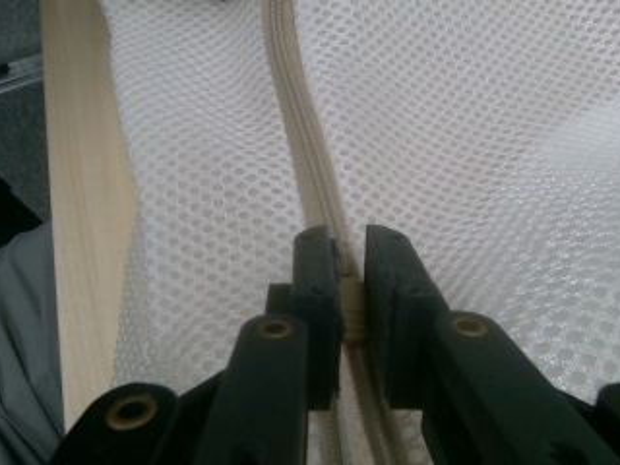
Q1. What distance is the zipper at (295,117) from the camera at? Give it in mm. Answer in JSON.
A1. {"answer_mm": 156}

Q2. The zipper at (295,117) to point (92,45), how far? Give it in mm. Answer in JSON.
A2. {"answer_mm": 142}

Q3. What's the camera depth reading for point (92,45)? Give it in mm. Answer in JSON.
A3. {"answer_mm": 223}

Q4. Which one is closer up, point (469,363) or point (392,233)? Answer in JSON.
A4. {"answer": "point (469,363)"}

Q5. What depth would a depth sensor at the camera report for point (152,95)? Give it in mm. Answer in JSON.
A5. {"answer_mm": 162}

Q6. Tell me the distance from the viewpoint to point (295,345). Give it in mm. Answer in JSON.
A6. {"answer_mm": 65}

